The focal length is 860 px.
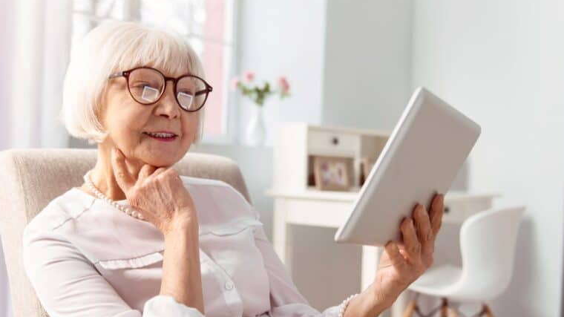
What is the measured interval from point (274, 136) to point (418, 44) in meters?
1.12

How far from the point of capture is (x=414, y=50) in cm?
438

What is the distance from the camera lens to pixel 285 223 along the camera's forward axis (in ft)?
10.8

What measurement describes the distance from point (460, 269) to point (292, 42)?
4.00 feet

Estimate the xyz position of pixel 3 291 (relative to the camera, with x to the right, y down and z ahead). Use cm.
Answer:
(-72, 34, 220)

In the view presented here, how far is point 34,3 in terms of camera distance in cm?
229

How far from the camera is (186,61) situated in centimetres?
146

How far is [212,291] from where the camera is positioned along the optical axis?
4.79ft

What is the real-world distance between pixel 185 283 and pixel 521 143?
3043 mm

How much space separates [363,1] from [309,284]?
131 cm

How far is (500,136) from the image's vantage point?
4.11 meters

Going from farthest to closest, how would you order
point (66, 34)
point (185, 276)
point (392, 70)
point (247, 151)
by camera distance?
point (392, 70), point (247, 151), point (66, 34), point (185, 276)

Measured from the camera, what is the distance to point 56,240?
1.38 m

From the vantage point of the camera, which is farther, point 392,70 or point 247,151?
point 392,70

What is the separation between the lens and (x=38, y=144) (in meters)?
2.32

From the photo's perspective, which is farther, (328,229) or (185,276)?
(328,229)

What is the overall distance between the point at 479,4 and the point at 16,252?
3166mm

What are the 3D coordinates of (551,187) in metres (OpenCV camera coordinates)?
(1.22, 0.13, 3.96)

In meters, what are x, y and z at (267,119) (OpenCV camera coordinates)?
(-0.06, -0.17, 3.74)

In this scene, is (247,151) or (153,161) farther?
(247,151)

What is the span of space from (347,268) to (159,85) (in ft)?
8.75

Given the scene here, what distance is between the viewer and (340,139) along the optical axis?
3.52m

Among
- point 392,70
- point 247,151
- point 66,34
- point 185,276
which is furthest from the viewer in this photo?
point 392,70
